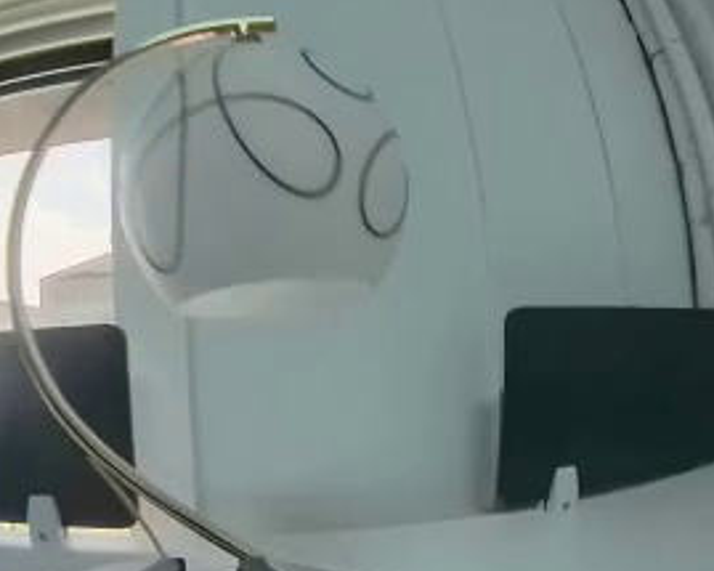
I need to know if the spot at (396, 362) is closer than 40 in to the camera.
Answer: Yep.
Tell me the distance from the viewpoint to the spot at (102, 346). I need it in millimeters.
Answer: 352 mm.
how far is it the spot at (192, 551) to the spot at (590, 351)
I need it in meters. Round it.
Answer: 0.53 m.
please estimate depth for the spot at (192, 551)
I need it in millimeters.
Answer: 337 mm.
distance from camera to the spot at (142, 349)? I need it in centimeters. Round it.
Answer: 43 cm.
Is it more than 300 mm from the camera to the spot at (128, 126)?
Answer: Yep.
